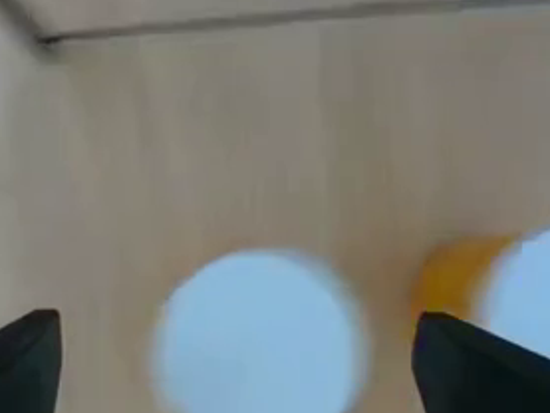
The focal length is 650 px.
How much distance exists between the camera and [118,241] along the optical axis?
0.20 meters

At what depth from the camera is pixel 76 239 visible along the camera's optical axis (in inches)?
8.03

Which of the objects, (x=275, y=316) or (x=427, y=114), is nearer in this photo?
(x=275, y=316)

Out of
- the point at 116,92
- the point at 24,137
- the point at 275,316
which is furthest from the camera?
the point at 24,137

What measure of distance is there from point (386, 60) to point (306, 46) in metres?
0.03

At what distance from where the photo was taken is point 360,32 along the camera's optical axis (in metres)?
0.21

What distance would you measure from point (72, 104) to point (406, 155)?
109 millimetres

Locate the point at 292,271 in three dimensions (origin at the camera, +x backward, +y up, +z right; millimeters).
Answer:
(-143, -14, 3)

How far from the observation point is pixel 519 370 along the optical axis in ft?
0.28

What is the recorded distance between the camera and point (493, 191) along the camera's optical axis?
21.5 centimetres

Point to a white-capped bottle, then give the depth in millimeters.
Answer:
[257,352], 142 millimeters

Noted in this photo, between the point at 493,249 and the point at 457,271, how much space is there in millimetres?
12

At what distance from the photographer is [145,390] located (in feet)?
0.67

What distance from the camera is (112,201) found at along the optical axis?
20.5 centimetres

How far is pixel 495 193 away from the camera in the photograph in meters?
0.21

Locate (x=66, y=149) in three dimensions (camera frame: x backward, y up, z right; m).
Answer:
(-0.205, 0.019, -0.069)

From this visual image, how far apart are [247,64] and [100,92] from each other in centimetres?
4.8

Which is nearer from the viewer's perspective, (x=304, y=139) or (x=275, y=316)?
(x=275, y=316)
